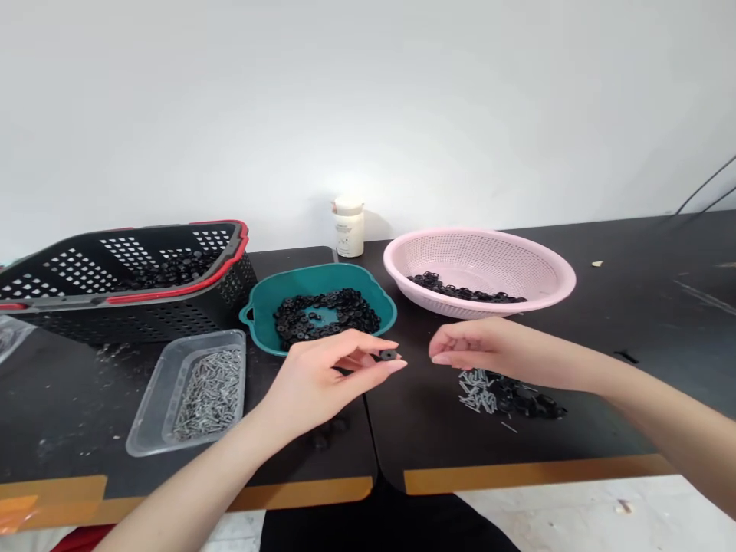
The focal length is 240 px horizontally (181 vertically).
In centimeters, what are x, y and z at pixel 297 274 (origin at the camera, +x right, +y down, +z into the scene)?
(-13.4, -0.3, 44.8)

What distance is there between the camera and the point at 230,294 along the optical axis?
36.3cm

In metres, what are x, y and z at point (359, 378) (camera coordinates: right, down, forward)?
(-0.008, 0.105, 0.190)

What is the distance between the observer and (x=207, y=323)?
357 millimetres

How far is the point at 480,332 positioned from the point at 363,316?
0.206m

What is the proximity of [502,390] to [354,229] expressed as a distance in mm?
438

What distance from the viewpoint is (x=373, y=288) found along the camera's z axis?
0.425m

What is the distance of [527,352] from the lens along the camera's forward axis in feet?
0.715

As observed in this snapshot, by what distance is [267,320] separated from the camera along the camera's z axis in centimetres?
38.7

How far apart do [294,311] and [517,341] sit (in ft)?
1.116

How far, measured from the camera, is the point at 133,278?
17.55 inches

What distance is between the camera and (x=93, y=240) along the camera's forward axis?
0.402 meters

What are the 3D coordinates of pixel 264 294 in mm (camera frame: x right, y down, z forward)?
(-181, 44, 404)

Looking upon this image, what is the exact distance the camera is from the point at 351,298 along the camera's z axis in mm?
456

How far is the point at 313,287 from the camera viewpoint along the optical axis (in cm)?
47.1

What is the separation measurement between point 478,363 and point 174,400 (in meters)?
0.373
